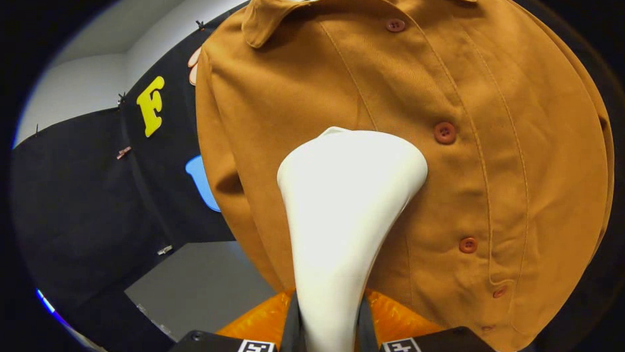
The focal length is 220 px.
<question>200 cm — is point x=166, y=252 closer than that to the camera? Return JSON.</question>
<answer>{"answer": true}</answer>
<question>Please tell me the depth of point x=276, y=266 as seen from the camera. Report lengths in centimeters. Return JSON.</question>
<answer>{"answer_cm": 20.9}</answer>
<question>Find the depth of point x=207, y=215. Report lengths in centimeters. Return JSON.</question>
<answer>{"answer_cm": 96.1}</answer>
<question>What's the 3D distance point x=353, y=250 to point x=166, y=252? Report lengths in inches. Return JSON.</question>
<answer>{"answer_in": 56.3}</answer>
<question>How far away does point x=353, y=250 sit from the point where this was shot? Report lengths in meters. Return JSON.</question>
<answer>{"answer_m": 0.109}</answer>
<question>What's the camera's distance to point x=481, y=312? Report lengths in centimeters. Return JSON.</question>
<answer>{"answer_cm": 12.2}</answer>
